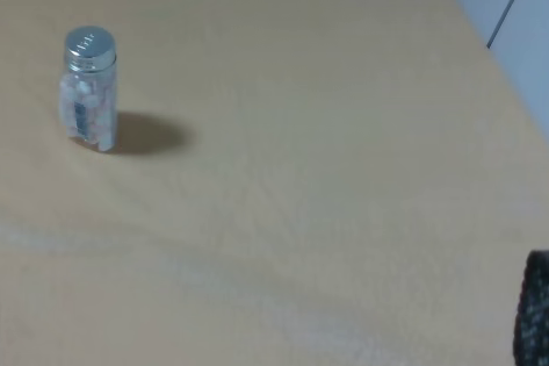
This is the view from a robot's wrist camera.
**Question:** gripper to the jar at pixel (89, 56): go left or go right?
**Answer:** Left.

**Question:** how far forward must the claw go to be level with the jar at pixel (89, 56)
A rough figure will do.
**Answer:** 32 cm ahead.

